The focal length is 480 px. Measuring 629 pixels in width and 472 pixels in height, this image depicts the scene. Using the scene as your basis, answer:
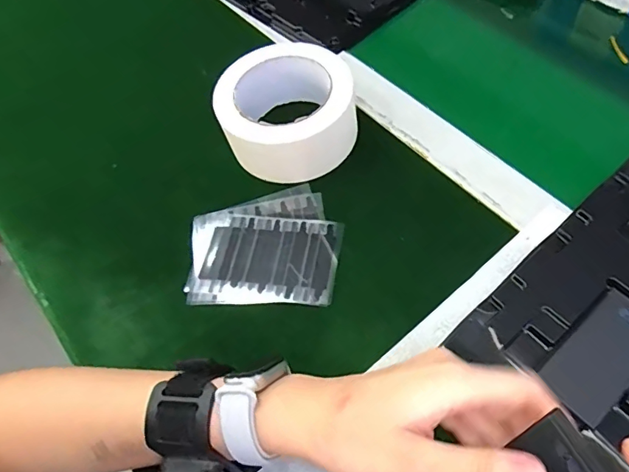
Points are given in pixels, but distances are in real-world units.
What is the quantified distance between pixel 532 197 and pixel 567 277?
0.242 ft

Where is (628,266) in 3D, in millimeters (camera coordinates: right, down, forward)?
(220, 21, 311)

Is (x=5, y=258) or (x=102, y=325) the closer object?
(x=102, y=325)

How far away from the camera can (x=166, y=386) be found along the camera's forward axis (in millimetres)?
271

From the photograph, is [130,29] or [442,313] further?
[130,29]

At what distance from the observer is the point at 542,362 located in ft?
0.962

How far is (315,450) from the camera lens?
0.229 m

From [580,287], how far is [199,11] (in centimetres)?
68.3

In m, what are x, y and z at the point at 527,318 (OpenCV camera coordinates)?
(0.144, 0.055, 0.305)

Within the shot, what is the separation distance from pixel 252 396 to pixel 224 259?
15.7 centimetres

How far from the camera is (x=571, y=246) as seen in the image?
0.326 meters

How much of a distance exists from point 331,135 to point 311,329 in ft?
0.535

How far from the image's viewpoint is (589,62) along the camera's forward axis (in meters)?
0.529

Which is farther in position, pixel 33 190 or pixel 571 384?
pixel 33 190

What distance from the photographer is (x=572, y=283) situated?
0.311 meters

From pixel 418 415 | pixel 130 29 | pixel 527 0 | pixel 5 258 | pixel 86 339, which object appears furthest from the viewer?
pixel 5 258

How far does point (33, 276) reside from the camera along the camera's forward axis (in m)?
0.417

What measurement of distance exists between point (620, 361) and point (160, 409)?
27.5cm

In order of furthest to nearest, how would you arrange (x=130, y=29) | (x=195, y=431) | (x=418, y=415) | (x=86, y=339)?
(x=130, y=29), (x=86, y=339), (x=195, y=431), (x=418, y=415)

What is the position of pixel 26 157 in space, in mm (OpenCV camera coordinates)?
(-420, -116, 769)

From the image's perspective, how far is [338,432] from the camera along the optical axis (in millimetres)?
226

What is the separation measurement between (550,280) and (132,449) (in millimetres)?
281

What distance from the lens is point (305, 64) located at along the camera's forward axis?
0.417 m
